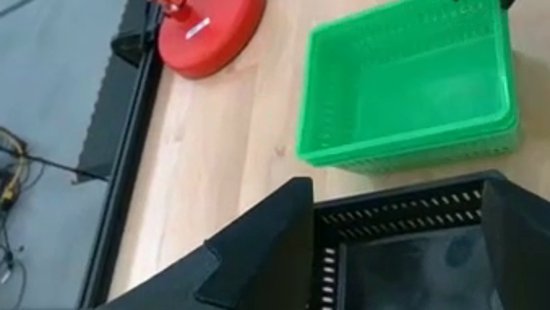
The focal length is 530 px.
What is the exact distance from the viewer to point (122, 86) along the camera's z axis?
257.2 centimetres

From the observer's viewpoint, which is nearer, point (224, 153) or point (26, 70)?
point (224, 153)

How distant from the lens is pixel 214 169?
54.7 cm

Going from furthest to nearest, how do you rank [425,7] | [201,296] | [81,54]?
[81,54] → [425,7] → [201,296]

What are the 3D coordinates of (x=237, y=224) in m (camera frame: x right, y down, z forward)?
(-0.005, 0.011, 0.085)

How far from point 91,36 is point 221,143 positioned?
8.892 feet

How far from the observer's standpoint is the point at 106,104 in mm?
2606

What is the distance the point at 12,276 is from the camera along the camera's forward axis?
2.49 metres

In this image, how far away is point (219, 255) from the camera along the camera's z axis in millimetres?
75

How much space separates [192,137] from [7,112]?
10.015ft

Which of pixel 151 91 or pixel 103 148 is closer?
pixel 151 91

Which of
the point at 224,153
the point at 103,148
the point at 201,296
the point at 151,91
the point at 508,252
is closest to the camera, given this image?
the point at 201,296

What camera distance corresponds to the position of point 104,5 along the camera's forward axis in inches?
121.62

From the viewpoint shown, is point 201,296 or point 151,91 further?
point 151,91

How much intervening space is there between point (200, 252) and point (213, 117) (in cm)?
51.2

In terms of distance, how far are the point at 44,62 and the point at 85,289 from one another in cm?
297.9

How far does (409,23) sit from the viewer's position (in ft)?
1.26

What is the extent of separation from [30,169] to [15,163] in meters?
0.16

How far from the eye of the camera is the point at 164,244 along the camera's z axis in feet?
1.82

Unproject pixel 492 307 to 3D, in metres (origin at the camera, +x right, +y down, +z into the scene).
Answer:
(0.137, 0.097, 0.323)

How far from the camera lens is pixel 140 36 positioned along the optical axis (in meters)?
0.69

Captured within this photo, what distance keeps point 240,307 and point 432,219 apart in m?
0.31

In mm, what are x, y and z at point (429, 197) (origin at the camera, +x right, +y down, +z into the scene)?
(98, 27, 328)
